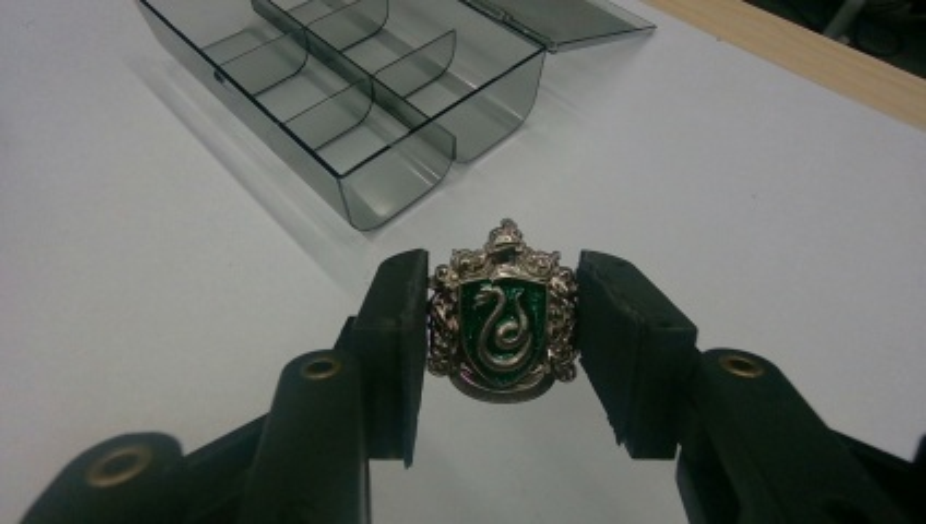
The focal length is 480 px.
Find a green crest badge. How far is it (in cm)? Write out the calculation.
Location: (503, 300)
Edges: (431, 310), (573, 310)
Apparent size = 573 - 431 = 142 px
Physical size ≈ 2.7 cm
Distance from the camera = focal length × physical size / apparent size = 480 × 2.7 / 142 = 9.1 cm
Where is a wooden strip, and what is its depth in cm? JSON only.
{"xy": [830, 64], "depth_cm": 29.2}
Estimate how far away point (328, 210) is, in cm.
22.4
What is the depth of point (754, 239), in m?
0.220
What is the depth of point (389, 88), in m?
0.234
